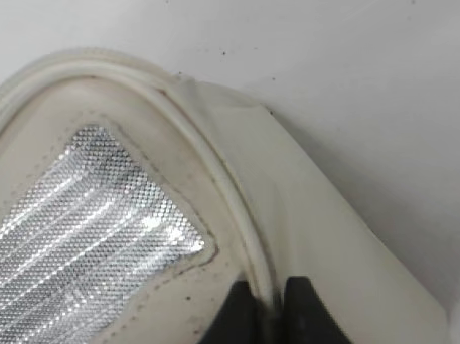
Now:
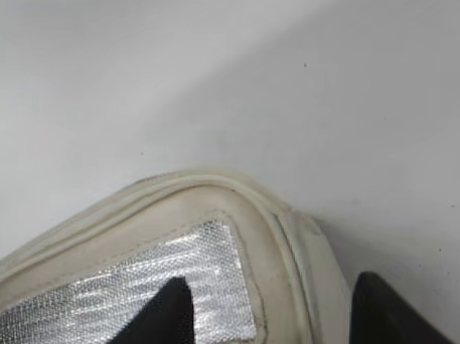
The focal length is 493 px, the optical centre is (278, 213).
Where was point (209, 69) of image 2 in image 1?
out of view
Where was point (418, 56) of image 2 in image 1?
out of view
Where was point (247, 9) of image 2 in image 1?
out of view
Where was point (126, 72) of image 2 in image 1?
out of view
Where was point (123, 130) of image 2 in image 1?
out of view
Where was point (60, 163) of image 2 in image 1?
out of view
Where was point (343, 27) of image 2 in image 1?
out of view
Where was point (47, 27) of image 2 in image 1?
out of view
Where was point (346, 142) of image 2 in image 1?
out of view
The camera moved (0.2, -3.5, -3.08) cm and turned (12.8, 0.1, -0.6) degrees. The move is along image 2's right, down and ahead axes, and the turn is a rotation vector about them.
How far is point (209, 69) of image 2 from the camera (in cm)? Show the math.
In image 1: out of view, so can't triangulate
Depth by eye ≈ 31.8 cm
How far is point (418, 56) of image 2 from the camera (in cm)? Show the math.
In image 1: out of view, so can't triangulate
Depth by eye ≈ 28.4 cm
